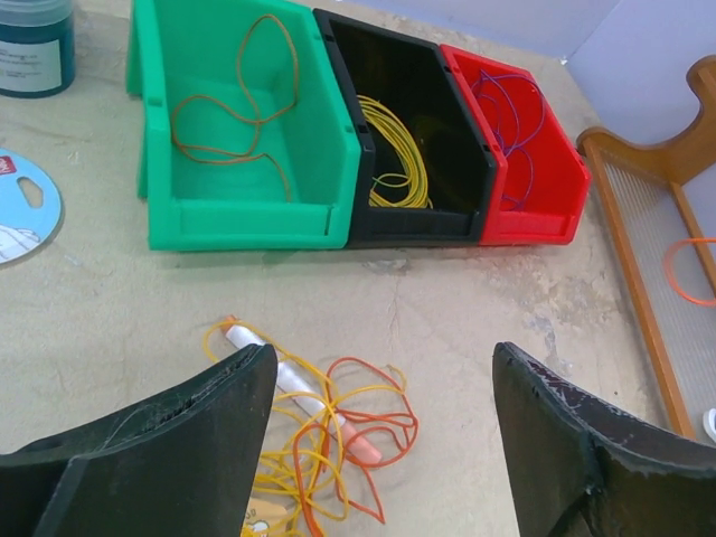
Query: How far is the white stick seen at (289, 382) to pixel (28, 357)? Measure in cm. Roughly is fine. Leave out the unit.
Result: 13
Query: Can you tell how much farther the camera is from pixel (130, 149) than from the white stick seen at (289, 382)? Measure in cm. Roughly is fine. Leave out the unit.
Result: 5
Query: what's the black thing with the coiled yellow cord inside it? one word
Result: Bin
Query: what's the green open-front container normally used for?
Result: It's used for storing and sorting small items.
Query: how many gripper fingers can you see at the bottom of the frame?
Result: two fingers
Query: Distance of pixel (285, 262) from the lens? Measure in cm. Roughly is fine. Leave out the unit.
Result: 34
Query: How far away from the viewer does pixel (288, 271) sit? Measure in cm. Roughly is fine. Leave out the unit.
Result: 33
